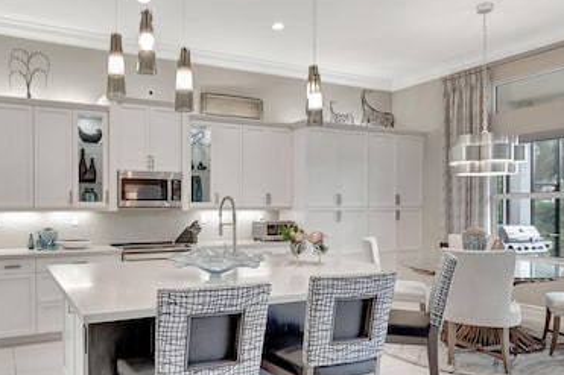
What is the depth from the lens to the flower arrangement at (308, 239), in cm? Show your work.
Edges: (282, 237), (326, 237)
Real size parallel to the image plane ≈ 29.7 cm
Size in pixels = 326 - 282 = 44 px
Focal length ≈ 490 px
Depth = focal length · real size / size in pixels = 490 · 29.7 / 44 = 330.8 cm
